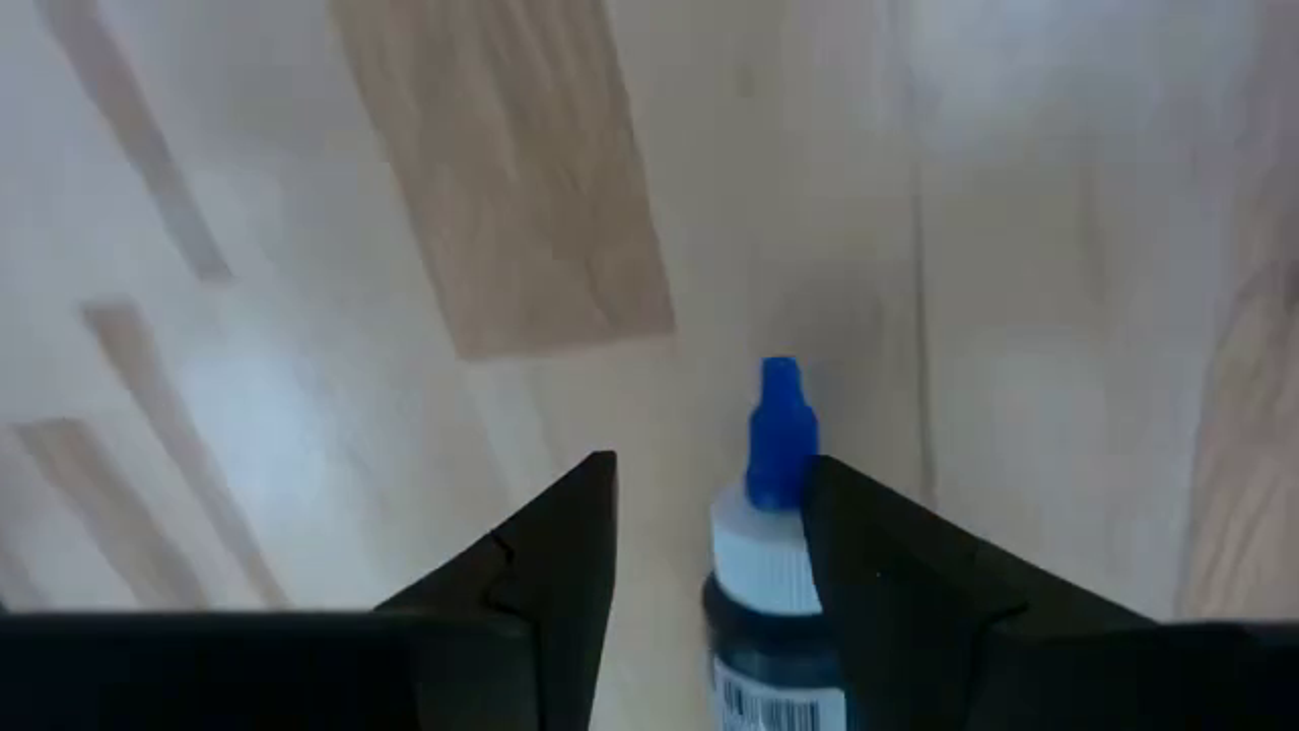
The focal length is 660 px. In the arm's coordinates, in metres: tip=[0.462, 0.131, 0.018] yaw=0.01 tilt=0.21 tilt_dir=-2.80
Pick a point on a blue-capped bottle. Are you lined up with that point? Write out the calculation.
Blue-capped bottle: at (772, 535)
Going straight down, the gripper lands at: (730, 406)
Error right in the picture ≈ 0.010 m
Error up in the picture ≈ -0.006 m
Picture right, in the arm's axes = (cos(yaw), sin(yaw)) = (cos(0.01), sin(0.01)) = (1.000, 0.010)
Picture up, in the arm's axes = (-sin(yaw), cos(yaw)) = (-0.010, 1.000)
Move = error right × picture right + error up × picture up = 0.010 × (1.000, 0.010) + (-0.006) × (-0.010, 1.000) = (0.010, -0.006) m
New position = tip + move = (0.462, 0.131) + (0.010, -0.006) = (0.472, 0.125) m
Length of the move = √(0.010² + (-0.006)²) = 0.012 m
Lined up (within 0.02 m)? 0.012 < 0.02, so yes
